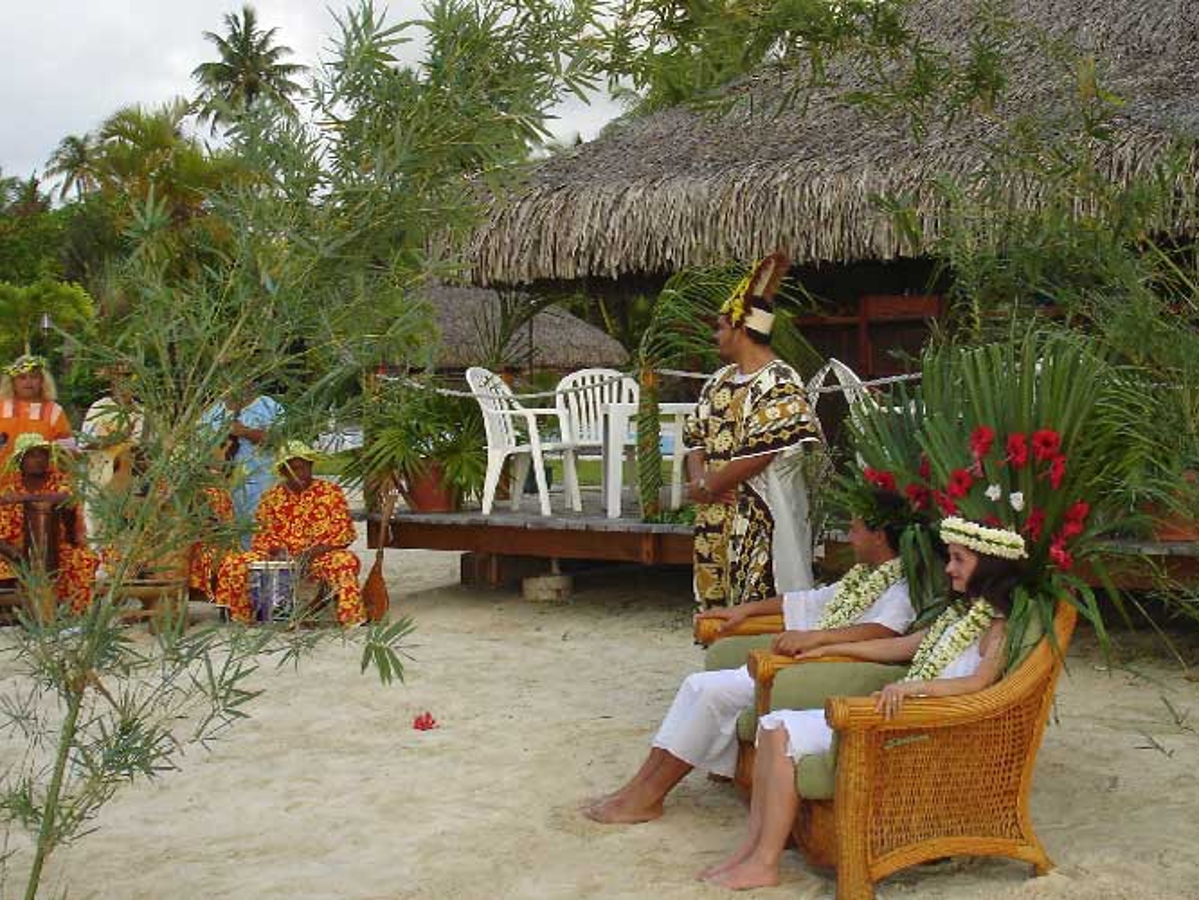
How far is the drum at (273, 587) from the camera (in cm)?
807.8
